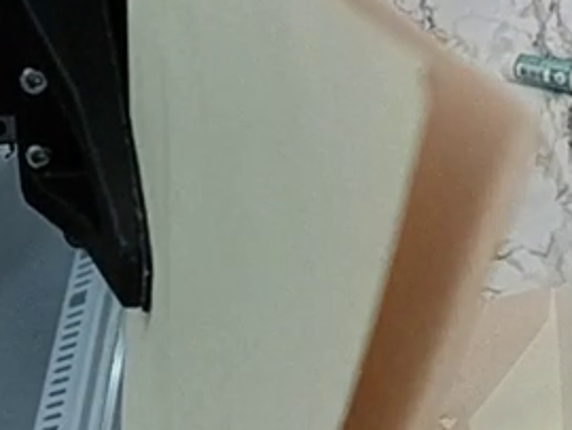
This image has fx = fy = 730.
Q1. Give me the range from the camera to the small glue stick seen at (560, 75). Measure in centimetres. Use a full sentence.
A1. The small glue stick seen at (560, 75) appears at a camera distance of 47.4 centimetres.

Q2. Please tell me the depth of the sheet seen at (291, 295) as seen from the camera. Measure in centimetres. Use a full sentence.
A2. The distance from the camera to the sheet seen at (291, 295) is 5.8 centimetres.

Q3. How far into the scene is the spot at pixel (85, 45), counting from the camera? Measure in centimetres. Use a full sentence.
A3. Looking through the camera, the spot at pixel (85, 45) is about 14.2 centimetres away.

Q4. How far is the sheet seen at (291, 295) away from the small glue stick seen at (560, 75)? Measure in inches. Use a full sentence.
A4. The small glue stick seen at (560, 75) lies at a distance from the sheet seen at (291, 295) of about 18.4 inches.

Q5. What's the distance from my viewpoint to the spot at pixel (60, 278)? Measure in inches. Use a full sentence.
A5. In this image, the depth of the spot at pixel (60, 278) is roughly 25.0 inches.

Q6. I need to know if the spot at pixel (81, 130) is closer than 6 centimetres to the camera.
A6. No.

